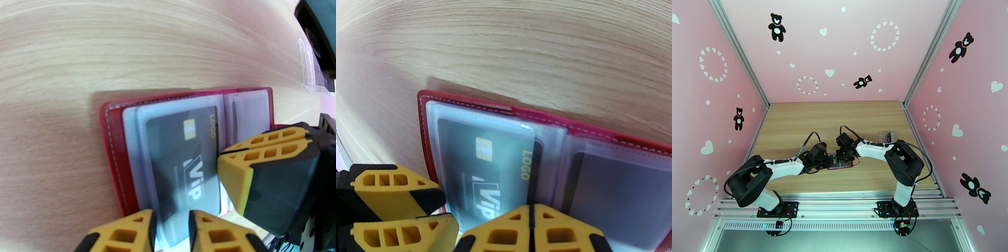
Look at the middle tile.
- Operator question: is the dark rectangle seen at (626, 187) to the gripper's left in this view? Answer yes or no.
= No
